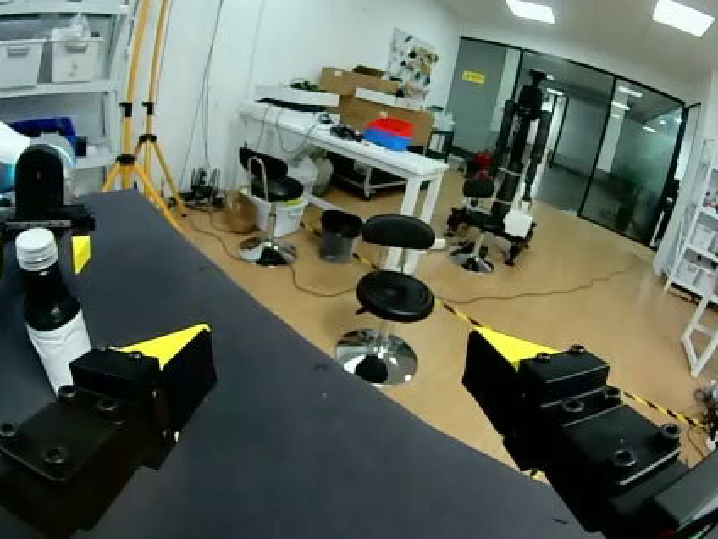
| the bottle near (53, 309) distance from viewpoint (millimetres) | 236 |
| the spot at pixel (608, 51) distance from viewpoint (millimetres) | 3070 |
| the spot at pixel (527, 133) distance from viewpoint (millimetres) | 2445 |
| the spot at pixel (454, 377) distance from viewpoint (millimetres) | 1550 |
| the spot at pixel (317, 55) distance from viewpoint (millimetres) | 2645 |
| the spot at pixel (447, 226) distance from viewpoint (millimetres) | 2970 |
